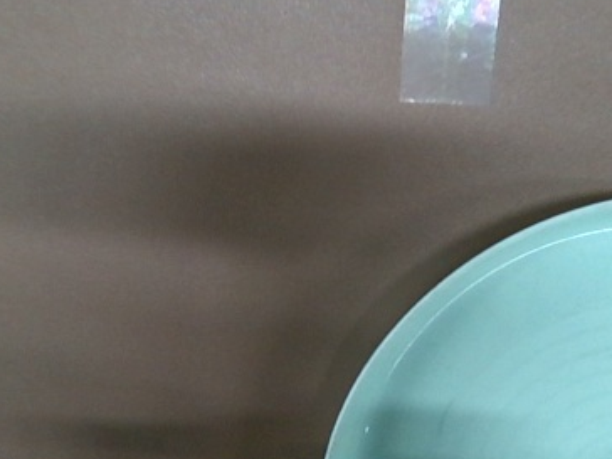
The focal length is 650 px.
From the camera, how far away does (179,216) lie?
181mm

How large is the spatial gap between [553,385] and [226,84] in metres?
0.127

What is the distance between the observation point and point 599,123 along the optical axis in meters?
0.175

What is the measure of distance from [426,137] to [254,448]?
106 mm

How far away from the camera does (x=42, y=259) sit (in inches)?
7.23

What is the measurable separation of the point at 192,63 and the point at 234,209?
0.040 metres

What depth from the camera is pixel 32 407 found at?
0.637 ft

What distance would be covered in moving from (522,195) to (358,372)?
0.069m

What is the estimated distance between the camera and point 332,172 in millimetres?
178

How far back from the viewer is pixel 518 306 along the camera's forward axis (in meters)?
0.182

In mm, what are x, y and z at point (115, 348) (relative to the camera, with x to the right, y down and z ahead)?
(-56, 35, 190)

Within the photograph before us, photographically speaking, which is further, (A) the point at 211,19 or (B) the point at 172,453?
(B) the point at 172,453

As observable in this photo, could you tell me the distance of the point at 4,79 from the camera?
173mm

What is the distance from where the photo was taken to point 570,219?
0.172 meters

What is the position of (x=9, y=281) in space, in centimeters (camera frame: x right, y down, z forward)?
(-8.5, 1.5, 18.5)

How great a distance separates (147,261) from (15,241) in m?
0.037

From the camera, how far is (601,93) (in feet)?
0.567

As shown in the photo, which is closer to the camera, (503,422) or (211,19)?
(211,19)

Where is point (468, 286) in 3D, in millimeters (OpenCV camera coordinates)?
(45, 16, 180)

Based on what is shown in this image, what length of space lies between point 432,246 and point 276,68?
6.4 centimetres
